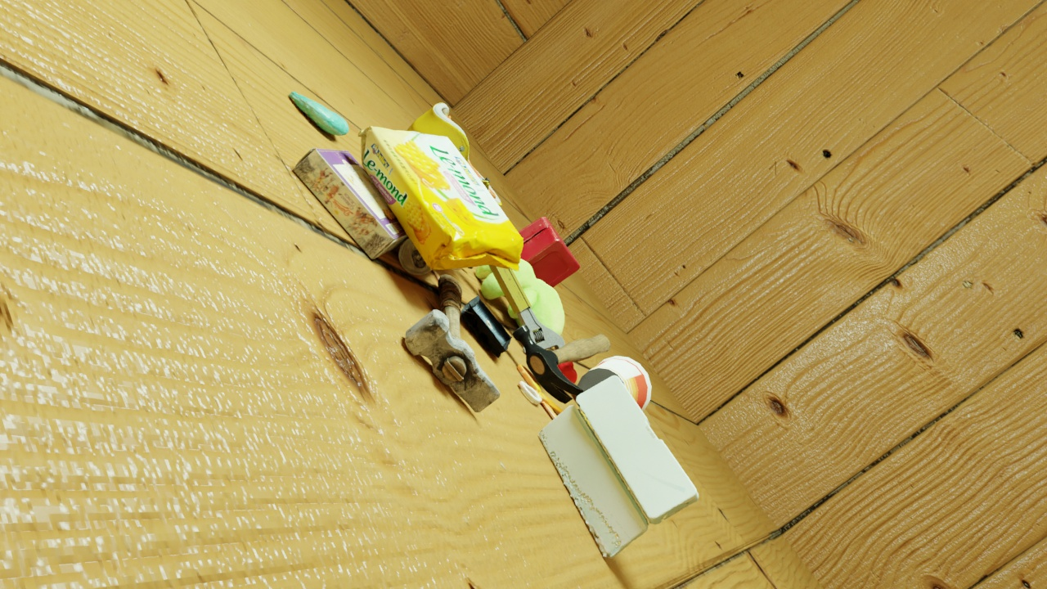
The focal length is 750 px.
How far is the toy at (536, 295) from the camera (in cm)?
136.9
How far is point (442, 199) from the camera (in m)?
0.976
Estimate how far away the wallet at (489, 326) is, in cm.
111.4
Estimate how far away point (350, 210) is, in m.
0.954
